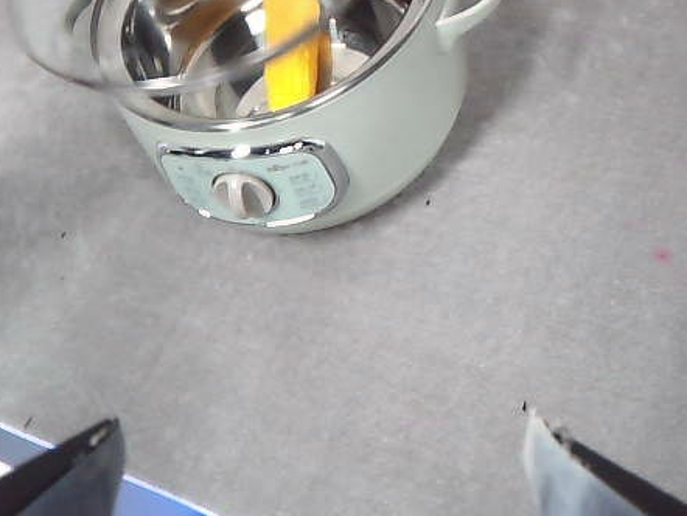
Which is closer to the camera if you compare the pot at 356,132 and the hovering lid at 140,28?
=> The pot
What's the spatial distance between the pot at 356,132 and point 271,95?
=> Approximately 0.096 m
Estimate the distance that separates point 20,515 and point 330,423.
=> Approximately 0.367 m
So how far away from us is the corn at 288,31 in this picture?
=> Approximately 0.501 m
